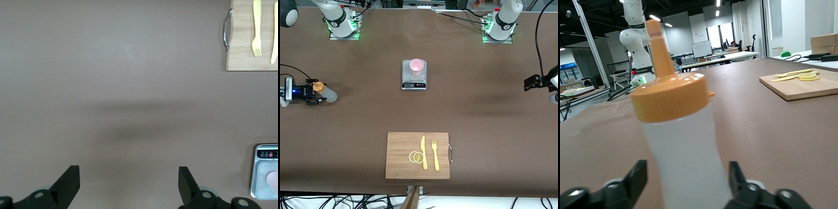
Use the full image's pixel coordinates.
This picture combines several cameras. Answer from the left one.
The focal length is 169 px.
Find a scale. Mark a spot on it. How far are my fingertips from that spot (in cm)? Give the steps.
Where the fingertips would meet: pixel (129, 170), depth ≈ 16.4 cm
Scale: pixel (264, 167), depth ≈ 56.4 cm
Ahead = object depth - fingertip depth = 56.4 - 16.4 = 40.0 cm
Right of the fingertips ≈ 42.9 cm
Down from the fingertips ≈ 14.5 cm
Total distance = √(ahead² + right² + down²) = √(40.0² + 42.9² + 14.5²) = 60.4 cm
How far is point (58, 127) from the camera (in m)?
0.559
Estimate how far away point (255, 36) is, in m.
0.500
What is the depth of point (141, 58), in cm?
52.2
